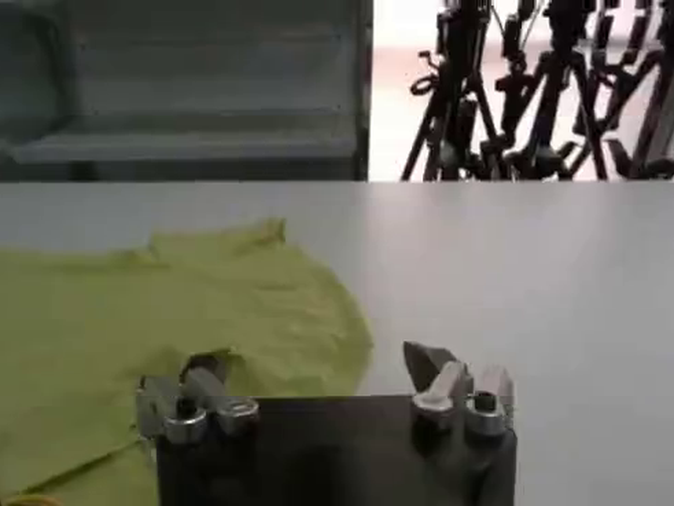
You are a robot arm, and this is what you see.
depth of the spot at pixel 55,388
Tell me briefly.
Roughly 29.3 centimeters from the viewpoint.

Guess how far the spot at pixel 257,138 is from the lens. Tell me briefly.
About 115.0 centimeters.

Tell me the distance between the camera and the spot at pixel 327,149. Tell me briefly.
About 111.1 centimeters.

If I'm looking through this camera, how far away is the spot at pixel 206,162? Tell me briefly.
Looks like 146.4 centimeters.

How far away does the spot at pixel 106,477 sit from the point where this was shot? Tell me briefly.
23.3 centimeters from the camera.

